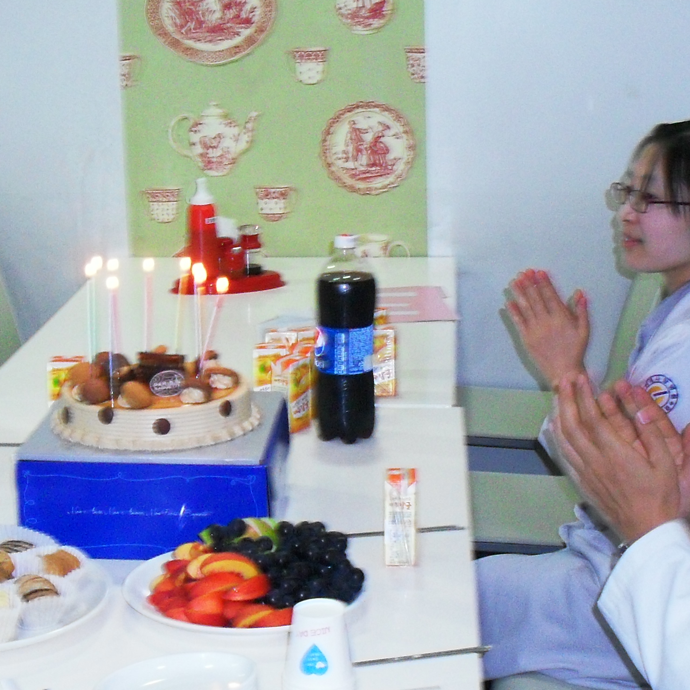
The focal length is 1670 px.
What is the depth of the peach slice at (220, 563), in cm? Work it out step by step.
Edge pixels: (186, 567), (257, 566)
Physical span ≈ 8.2 cm
Span in the image = √((257 - 186)² + (567 - 566)²) = 71 px
Distance from the camera = focal length × physical span / span in the image = 1670 × 8.2 / 71 = 192.9 cm
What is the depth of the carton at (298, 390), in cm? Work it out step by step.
Edge pixels: (299, 357), (299, 431)
Physical span ≈ 11.5 cm
Span in the image = 431 - 357 = 74 px
Distance from the camera = focal length × physical span / span in the image = 1670 × 11.5 / 74 = 259.5 cm
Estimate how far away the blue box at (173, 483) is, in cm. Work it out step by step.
Edge pixels: (17, 497), (285, 461)
Physical span ≈ 36.0 cm
Span in the image = √((285 - 17)² + (497 - 461)²) = 270 px
Distance from the camera = focal length × physical span / span in the image = 1670 × 36.0 / 270 = 222.7 cm
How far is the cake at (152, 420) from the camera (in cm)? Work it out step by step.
Edge pixels: (53, 411), (261, 411)
Physical span ≈ 27.5 cm
Span in the image = 261 - 53 = 208 px
Distance from the camera = focal length × physical span / span in the image = 1670 × 27.5 / 208 = 220.8 cm
